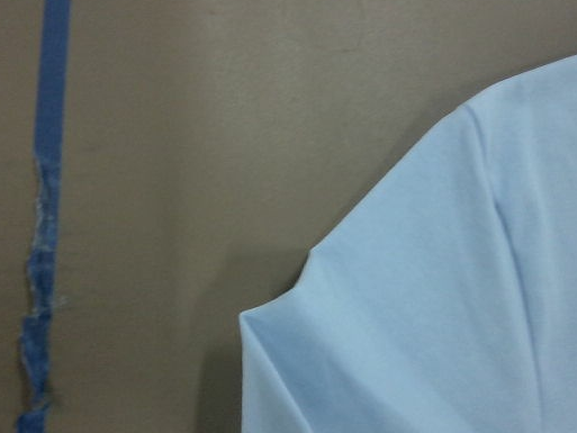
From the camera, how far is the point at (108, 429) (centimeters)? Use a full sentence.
The distance between the lens and the point at (108, 429) is 18.8 cm.
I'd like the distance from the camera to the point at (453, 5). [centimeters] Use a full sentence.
In camera coordinates, the point at (453, 5) has a depth of 29.2 cm.
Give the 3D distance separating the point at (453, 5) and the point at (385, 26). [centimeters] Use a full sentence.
As the crow flies, the point at (453, 5) to the point at (385, 26) is 4.9 cm.
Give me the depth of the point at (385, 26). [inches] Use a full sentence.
Measured from the camera, the point at (385, 26) is 10.7 in away.
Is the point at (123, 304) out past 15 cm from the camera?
Yes.
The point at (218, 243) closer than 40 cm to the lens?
Yes.
